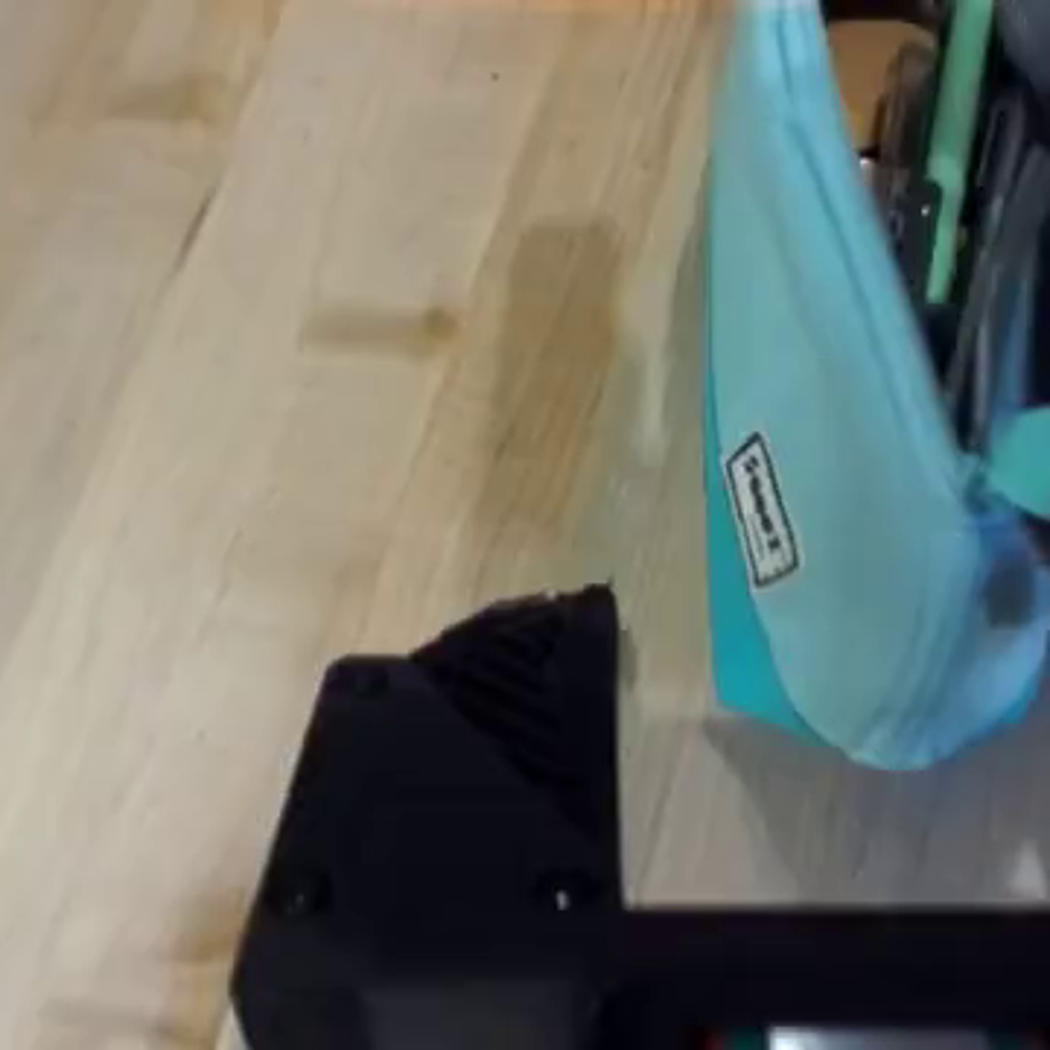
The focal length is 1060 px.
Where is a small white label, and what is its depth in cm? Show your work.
Location: (768, 541)
Edge pixels: (743, 445), (779, 578)
Apparent size = √((779 - 743)² + (578 - 445)²) = 138 px
Real size ≈ 3.2 cm
Depth = focal length · real size / apparent size = 1060 · 3.2 / 138 = 24.6 cm
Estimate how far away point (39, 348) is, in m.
0.316
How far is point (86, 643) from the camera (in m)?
0.289
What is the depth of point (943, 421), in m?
0.190
